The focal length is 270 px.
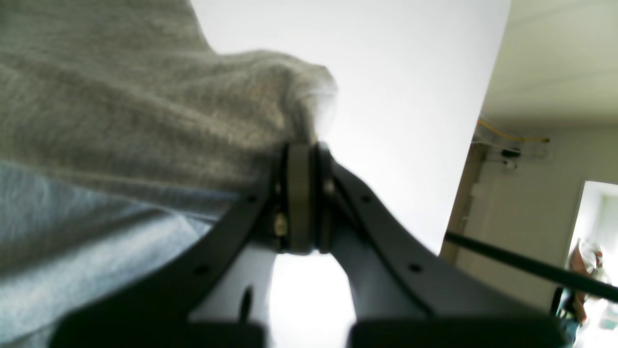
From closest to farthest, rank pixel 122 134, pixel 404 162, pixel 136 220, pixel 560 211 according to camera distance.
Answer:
pixel 122 134
pixel 136 220
pixel 404 162
pixel 560 211

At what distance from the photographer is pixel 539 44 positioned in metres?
0.735

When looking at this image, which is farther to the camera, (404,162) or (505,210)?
(505,210)

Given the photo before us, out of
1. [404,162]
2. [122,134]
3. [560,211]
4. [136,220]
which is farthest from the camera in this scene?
[560,211]

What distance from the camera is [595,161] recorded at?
0.960 m

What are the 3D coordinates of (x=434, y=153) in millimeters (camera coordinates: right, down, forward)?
(141, -24, 298)

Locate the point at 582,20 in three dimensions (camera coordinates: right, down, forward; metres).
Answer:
(0.669, -0.377, 0.632)

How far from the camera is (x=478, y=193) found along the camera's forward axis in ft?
4.181

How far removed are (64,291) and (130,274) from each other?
0.113 ft

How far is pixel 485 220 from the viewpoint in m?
1.225

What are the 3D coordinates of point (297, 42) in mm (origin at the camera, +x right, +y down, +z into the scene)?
(-10, -110, 221)

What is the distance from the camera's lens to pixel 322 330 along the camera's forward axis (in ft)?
0.831

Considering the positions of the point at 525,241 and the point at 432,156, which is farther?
the point at 525,241

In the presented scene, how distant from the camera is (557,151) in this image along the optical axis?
3.453 ft

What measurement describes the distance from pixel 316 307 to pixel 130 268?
0.158 metres

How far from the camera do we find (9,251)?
0.481 ft

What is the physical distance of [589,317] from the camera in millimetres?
811

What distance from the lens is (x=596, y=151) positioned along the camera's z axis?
96.1 cm

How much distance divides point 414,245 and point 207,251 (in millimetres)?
51

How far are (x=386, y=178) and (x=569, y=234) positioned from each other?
45.94 inches

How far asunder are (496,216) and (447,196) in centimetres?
112.6

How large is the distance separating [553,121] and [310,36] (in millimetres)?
1252

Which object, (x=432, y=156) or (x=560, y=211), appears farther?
(x=560, y=211)
